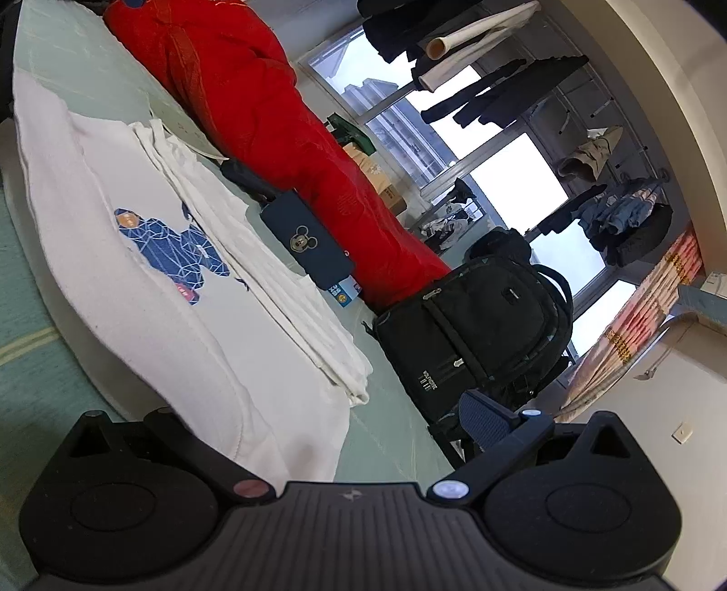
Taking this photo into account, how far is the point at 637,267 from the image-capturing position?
84.11 inches

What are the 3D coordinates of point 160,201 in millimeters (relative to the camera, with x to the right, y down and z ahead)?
(-188, -108, 280)

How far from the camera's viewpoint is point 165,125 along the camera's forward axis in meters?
0.45

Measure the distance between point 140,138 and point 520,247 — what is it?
189.8cm

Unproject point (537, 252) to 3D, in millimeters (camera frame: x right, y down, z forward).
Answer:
(1566, -502, 2537)

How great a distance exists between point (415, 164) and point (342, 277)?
222.6 cm

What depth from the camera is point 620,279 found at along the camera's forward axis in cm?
242.5

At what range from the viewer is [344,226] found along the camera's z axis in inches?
29.87

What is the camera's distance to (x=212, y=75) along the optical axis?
0.61 m

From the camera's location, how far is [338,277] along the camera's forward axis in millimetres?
622

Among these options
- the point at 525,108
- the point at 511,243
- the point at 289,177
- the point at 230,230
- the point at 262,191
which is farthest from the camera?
the point at 511,243

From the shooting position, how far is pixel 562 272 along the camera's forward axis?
257.0cm

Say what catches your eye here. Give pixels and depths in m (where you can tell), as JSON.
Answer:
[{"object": "mouse emblem", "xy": [305, 241], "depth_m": 0.607}, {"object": "red quilt", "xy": [255, 114], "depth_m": 0.687}, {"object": "black backpack", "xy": [473, 328], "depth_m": 0.672}, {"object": "white T-shirt", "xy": [150, 291]}]

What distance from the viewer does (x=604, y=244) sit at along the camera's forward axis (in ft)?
5.62

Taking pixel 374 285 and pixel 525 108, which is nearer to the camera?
pixel 374 285

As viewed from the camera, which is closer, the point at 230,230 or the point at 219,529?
the point at 219,529

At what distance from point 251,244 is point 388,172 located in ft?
7.28

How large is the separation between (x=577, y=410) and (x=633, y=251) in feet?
3.18
